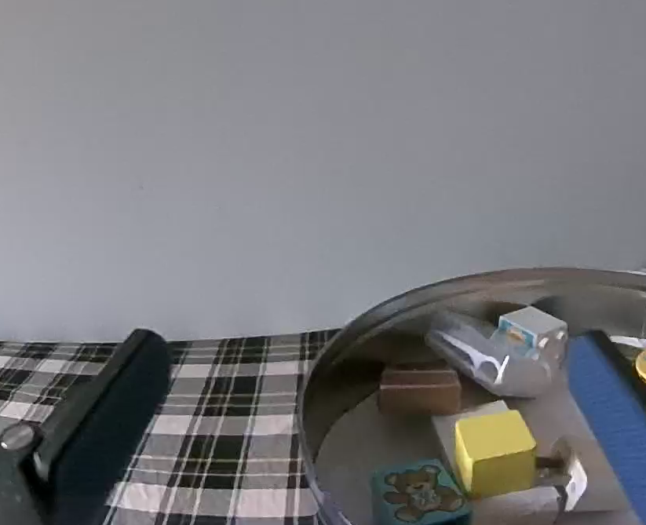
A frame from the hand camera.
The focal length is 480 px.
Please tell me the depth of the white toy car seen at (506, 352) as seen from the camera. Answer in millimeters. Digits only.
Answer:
274
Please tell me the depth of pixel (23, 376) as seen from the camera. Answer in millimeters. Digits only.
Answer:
356
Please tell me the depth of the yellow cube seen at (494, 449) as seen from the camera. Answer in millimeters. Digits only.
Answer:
172
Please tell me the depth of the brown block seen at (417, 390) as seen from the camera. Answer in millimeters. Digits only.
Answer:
233
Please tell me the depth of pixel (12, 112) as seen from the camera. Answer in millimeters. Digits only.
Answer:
348
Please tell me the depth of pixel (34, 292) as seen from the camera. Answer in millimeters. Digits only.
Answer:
402
